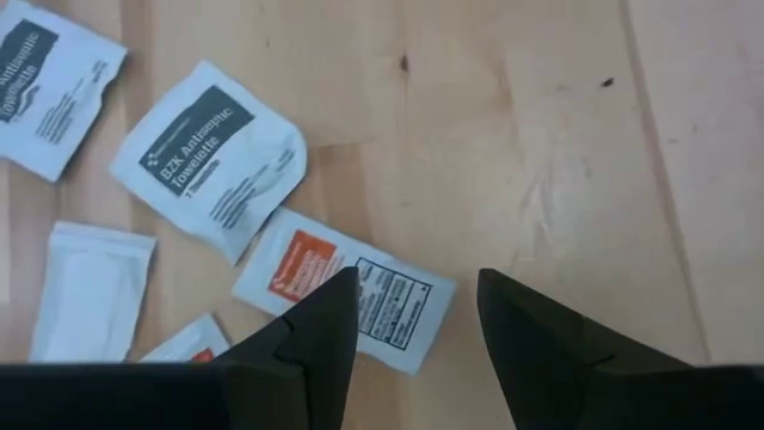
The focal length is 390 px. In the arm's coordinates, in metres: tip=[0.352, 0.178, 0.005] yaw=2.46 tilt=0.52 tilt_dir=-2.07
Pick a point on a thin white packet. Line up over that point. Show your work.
Thin white packet: at (97, 270)
Spot straight below the gripper: (422, 282)
Gap right in the image ≈ -0.107 m
Gap up in the image ≈ 0.003 m
Image right, in the arm's axes = (cos(yaw), sin(yaw)) = (cos(2.46), sin(2.46)) = (-0.777, 0.630)
Image up, in the arm's axes = (-sin(yaw), cos(yaw)) = (-0.630, -0.777)
Move = gap right * image right + gap up * image up = -0.107 * (-0.777, 0.630) + 0.003 * (-0.630, -0.777) = (0.081, -0.070) m
Goal = tip + move = (0.352, 0.178) + (0.081, -0.070) = (0.433, 0.108) m
Length of the move = sqrt(0.081^2 + (-0.070)^2) = 0.107 m
Lined up before moving (within 0.02 m)? 0.107 >= 0.02, so no
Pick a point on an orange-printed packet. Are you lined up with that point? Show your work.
Orange-printed packet: at (197, 344)
Spot straight below the gripper: (422, 282)
Gap right in the image ≈ -0.071 m
Gap up in the image ≈ -0.019 m
Image right, in the arm's axes = (cos(yaw), sin(yaw)) = (cos(2.46), sin(2.46)) = (-0.777, 0.630)
Image up, in the arm's axes = (-sin(yaw), cos(yaw)) = (-0.630, -0.777)
Move = gap right * image right + gap up * image up = -0.071 * (-0.777, 0.630) + (-0.019) * (-0.630, -0.777) = (0.067, -0.030) m
Goal = tip + move = (0.352, 0.178) + (0.067, -0.030) = (0.419, 0.148) m
Length of the move = sqrt(0.067^2 + (-0.030)^2) = 0.073 m
Lined up (within 0.02 m)? 0.073 >= 0.02, so no
